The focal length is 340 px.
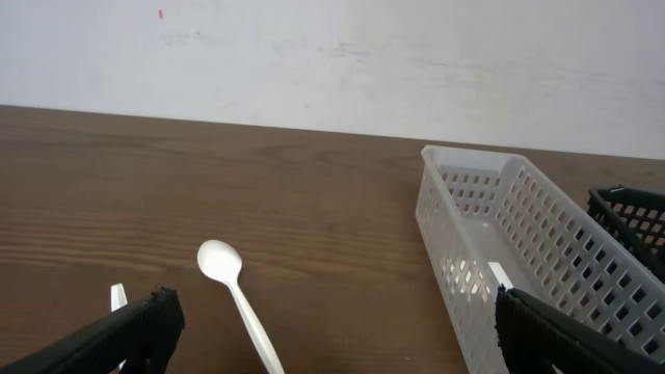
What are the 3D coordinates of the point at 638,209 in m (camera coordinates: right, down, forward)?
(0.336, 0.024, 0.371)

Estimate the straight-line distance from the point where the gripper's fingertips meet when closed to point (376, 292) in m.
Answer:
0.23

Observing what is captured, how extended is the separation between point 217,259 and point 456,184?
28.0cm

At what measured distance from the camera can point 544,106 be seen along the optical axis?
0.61 m

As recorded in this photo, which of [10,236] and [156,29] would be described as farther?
[156,29]

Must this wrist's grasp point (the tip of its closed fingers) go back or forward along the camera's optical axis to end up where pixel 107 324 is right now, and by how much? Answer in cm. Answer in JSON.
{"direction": "back", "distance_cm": 2.6}

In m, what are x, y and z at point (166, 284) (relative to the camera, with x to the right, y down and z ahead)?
(-0.150, 0.085, 0.295)

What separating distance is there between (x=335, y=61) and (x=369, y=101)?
0.295 feet

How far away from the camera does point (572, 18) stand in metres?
0.53

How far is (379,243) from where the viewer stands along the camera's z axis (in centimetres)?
37.6

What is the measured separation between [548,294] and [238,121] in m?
0.51

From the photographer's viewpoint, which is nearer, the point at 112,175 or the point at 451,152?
the point at 451,152

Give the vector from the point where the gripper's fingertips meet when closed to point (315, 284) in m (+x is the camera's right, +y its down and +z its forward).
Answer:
(-0.019, 0.057, 0.222)

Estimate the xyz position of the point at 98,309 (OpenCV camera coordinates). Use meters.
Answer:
(-0.191, 0.097, 0.267)

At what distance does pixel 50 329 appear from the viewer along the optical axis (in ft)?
0.81

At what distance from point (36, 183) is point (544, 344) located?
507 mm

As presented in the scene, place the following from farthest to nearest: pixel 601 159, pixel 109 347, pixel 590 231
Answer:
pixel 601 159, pixel 590 231, pixel 109 347

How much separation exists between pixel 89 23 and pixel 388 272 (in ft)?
1.79

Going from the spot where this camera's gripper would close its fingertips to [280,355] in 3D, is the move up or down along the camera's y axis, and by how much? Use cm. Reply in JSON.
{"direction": "down", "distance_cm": 9.3}

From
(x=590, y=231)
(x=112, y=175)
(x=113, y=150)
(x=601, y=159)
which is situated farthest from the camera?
(x=601, y=159)

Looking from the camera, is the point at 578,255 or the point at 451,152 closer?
the point at 578,255

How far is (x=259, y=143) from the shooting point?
21.34 inches

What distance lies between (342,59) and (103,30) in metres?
0.36

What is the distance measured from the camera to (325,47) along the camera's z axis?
527mm

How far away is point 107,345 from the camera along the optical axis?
6.7cm

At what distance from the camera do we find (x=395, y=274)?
0.34 meters

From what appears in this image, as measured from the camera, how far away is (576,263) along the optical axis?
1.001ft
